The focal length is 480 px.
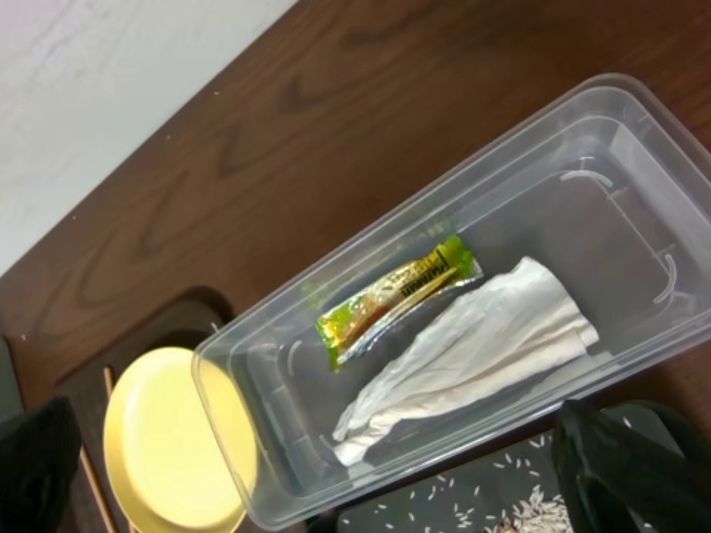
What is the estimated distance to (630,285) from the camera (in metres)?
0.324

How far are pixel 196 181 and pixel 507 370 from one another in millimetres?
341

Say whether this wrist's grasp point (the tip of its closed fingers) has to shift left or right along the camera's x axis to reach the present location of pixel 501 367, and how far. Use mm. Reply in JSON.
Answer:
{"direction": "right", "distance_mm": 106}

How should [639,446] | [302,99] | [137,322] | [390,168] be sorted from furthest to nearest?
1. [137,322]
2. [302,99]
3. [390,168]
4. [639,446]

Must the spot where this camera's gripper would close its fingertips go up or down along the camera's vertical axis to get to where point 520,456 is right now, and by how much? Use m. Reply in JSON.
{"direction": "down", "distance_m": 0.095}

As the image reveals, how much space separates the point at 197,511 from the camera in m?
0.441

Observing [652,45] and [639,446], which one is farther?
[652,45]

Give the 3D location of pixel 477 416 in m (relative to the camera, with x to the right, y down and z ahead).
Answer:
(0.083, 0.103, 0.338)

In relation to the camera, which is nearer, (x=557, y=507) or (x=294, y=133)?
(x=557, y=507)

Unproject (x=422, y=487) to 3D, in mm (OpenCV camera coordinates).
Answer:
(49, 164, 361)

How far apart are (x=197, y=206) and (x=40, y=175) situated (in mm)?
178

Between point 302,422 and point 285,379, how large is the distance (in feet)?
0.129

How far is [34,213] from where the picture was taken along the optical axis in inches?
20.76

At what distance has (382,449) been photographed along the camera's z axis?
14.11 inches

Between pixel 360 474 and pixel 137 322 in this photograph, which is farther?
pixel 137 322

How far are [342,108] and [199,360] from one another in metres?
0.246

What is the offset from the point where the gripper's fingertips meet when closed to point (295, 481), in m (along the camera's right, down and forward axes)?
(-0.041, 0.146, 0.303)

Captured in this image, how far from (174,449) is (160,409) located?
41 mm

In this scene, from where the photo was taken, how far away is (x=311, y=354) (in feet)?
1.337

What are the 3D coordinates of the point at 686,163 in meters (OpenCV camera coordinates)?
(0.153, -0.048, 0.236)

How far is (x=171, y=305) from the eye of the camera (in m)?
0.476

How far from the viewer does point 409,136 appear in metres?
0.397

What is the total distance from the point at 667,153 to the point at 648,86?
11.5 centimetres

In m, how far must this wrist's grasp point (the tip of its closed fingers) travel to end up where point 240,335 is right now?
0.250

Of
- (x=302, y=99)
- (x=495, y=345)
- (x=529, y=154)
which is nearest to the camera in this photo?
(x=529, y=154)

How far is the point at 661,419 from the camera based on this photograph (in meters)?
0.309

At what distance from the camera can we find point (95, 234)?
530 millimetres
